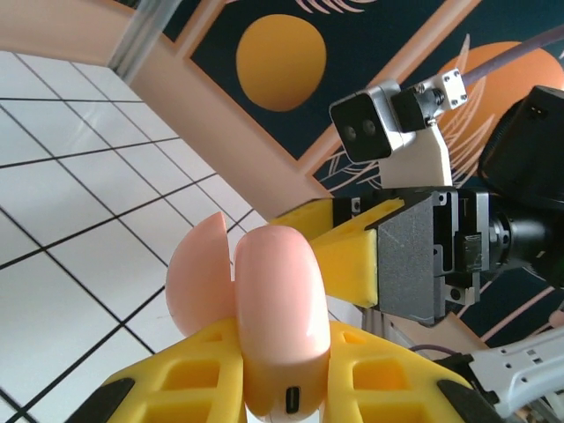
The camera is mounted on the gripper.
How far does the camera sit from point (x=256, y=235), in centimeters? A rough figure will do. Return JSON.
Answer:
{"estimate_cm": 8}
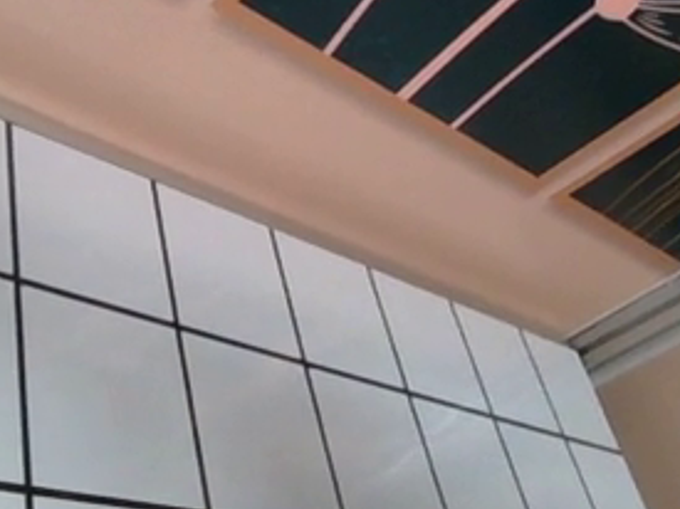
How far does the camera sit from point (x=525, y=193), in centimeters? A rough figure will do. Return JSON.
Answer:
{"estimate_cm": 75}
